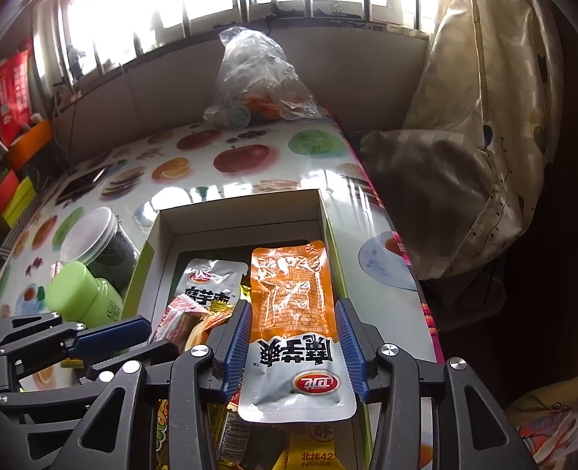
Checking the spot at pixel (98,259) against the long orange-and-silver pouch located at (293,313), the farther from the camera turns out to be the spot at pixel (98,259).
From the camera's viewpoint, the closer of the spot at pixel (106,236) and the spot at pixel (210,363) is the spot at pixel (210,363).
Along the camera's viewing axis, the spot at pixel (471,290) is 43.1 cm out.
The estimated depth of the spot at pixel (249,232) from the camera is 21.1 cm.
